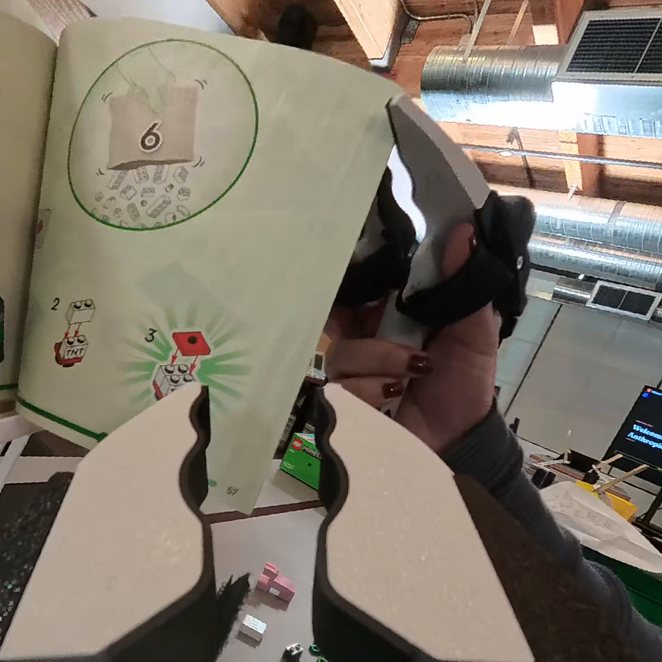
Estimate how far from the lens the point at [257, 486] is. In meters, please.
0.17 meters.
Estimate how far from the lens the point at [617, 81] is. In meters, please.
2.73 meters.
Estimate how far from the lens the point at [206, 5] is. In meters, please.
4.28 meters.
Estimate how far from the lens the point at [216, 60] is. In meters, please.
0.21 meters.
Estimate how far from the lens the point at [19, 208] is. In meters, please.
0.22 meters.
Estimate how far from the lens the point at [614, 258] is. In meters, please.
5.60 meters.
